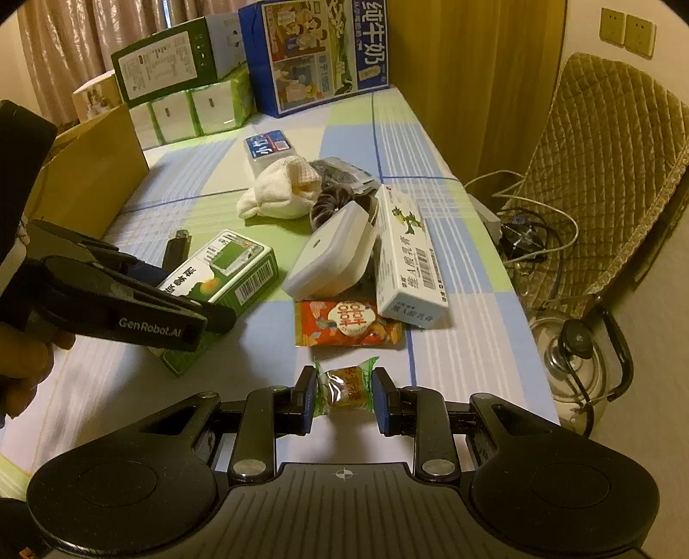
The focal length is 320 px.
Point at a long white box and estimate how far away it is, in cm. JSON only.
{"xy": [409, 258], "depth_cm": 21.2}
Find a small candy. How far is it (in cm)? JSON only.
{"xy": [345, 389], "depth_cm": 14.0}
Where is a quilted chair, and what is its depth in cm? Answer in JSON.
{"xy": [603, 172], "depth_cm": 45.5}
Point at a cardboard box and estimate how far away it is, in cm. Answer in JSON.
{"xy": [91, 181], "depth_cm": 28.9}
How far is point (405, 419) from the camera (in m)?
0.097
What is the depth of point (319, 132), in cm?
44.6
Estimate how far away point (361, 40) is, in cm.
48.0
